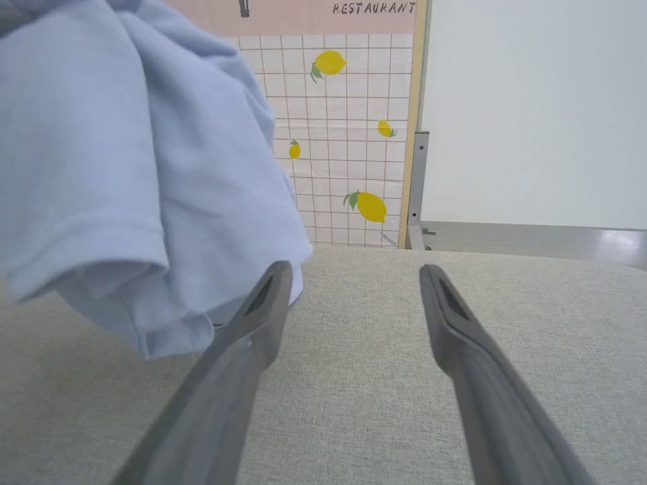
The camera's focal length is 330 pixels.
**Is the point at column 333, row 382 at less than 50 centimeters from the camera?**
Yep

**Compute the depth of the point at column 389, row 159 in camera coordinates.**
About 86.4 centimeters

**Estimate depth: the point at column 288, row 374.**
About 25.5 centimeters

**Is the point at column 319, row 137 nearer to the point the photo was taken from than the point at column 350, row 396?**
Nope

